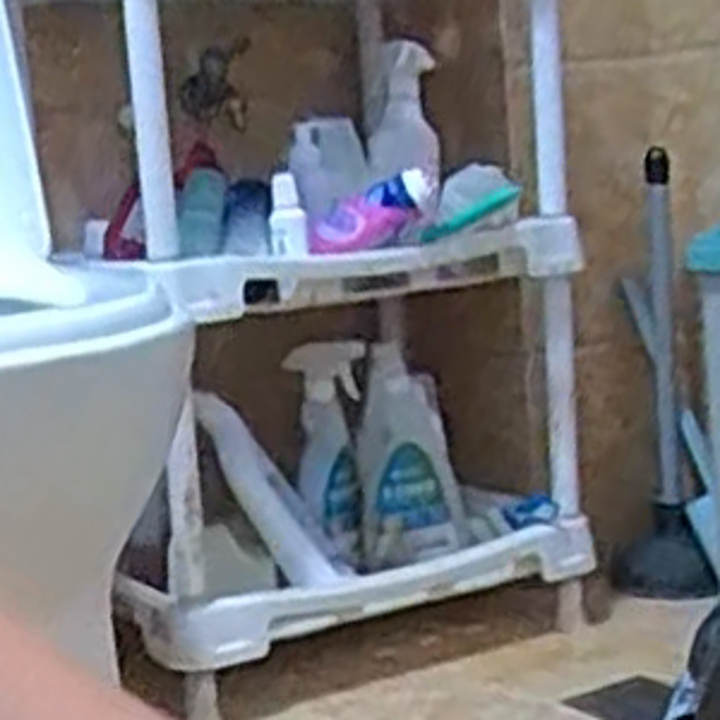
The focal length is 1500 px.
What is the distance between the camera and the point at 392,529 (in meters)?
1.476

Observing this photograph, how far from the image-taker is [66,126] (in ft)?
4.654

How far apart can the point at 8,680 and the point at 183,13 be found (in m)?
1.258

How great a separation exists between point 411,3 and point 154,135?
0.450m

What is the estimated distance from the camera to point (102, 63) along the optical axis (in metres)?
1.383

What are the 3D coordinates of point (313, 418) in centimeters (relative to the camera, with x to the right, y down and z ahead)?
(-4.7, 5.8, 147.9)

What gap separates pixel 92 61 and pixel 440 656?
641 mm

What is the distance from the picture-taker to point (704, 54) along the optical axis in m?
1.556

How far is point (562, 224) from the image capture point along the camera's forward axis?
1.429 metres

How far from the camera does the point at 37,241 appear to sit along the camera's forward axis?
3.798 feet

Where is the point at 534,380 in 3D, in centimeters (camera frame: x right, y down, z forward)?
(17.4, 2.1, 151.9)

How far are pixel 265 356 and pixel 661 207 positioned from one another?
0.433 m

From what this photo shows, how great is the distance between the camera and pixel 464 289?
4.736ft

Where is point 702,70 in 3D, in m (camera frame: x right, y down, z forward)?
(0.346, -0.293, 1.564)

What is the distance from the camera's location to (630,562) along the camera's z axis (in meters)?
1.626

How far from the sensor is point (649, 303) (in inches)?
61.17

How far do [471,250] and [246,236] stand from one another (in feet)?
0.717

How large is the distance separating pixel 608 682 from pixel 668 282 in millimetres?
419
